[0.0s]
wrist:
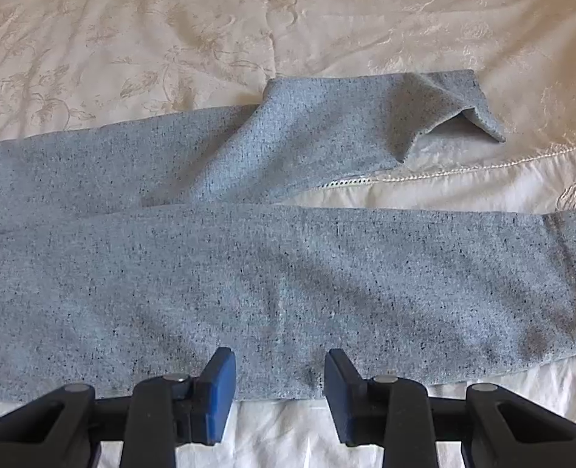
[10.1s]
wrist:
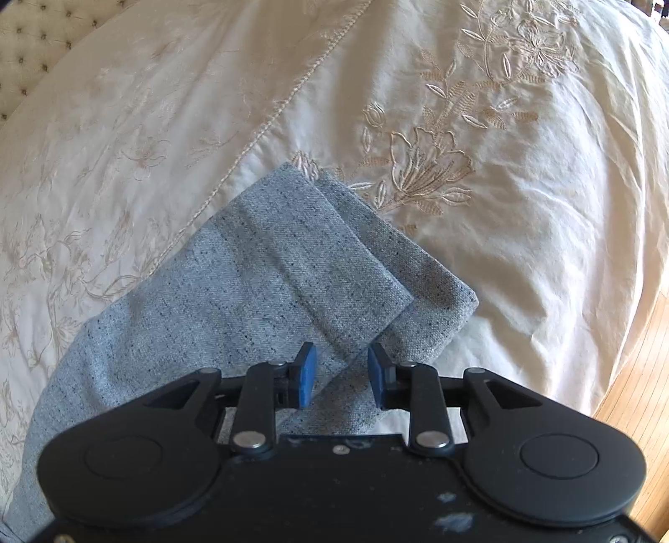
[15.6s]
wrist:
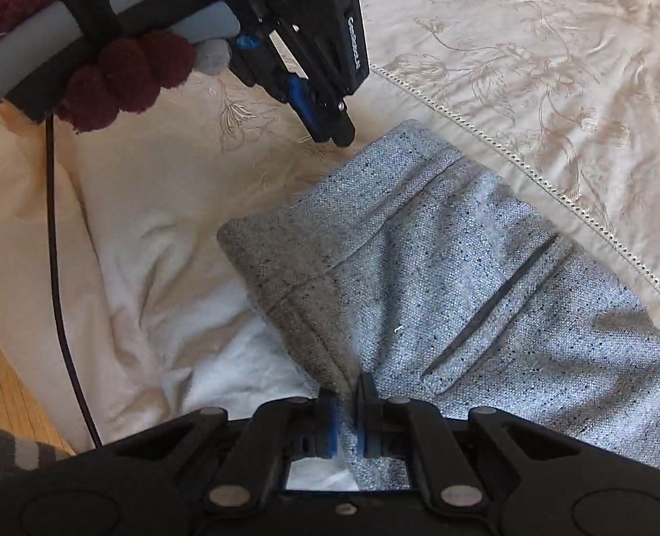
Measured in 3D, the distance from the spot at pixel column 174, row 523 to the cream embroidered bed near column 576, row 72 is 45 cm.
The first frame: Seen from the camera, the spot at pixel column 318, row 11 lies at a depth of 71 cm.
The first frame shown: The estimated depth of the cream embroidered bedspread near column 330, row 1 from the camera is 73 cm.
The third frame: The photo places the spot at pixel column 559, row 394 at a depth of 15 cm.
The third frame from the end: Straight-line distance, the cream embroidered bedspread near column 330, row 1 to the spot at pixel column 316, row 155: 42 cm.
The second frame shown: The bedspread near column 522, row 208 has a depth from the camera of 17 cm.
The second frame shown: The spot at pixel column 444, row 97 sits 20 cm from the camera.
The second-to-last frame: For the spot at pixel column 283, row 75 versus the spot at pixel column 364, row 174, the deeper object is the spot at pixel column 283, row 75.
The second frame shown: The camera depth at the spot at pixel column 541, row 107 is 17 cm.
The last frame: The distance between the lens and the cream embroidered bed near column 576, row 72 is 31 cm.
